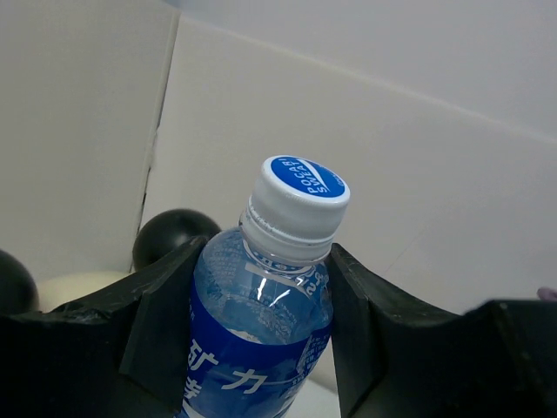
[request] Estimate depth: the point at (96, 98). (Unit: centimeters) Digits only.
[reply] 51.2
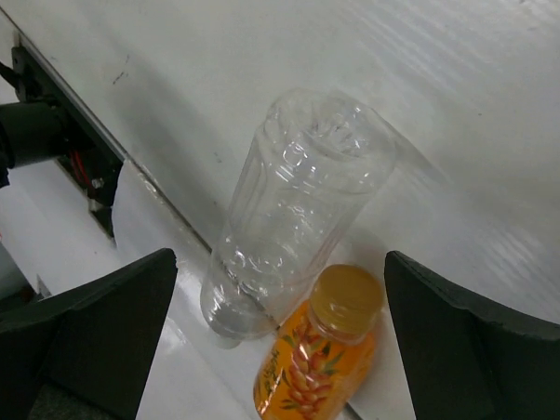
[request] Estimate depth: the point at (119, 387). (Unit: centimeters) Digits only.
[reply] 10.4
